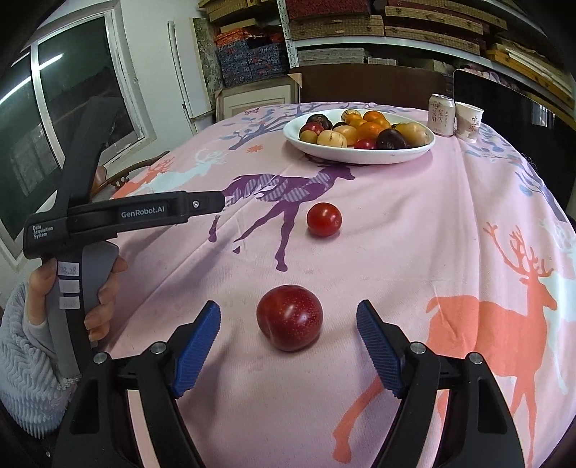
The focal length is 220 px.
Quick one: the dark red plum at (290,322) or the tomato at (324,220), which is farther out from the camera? The tomato lies farther out.
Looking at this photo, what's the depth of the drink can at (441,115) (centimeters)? Somewhere near 32.3 centimeters.
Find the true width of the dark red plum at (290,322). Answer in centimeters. About 3.7 centimeters across.
